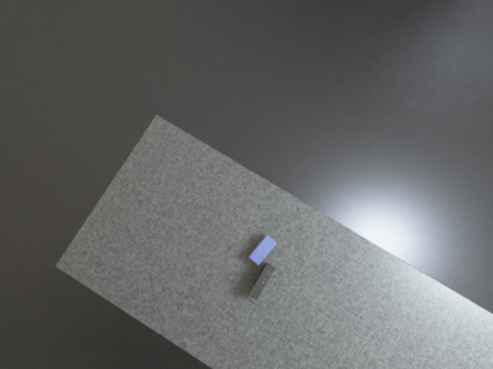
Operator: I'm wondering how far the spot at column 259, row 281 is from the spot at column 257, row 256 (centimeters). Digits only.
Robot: 6.7
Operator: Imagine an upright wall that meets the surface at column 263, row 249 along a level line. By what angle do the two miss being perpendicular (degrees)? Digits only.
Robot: 1
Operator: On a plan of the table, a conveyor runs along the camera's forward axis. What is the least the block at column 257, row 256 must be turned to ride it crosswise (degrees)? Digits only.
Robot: 50
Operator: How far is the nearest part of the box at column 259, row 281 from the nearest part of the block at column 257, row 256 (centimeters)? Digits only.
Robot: 1.2
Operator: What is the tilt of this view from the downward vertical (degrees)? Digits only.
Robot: 8
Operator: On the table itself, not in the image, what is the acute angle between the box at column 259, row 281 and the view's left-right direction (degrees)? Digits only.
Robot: 59
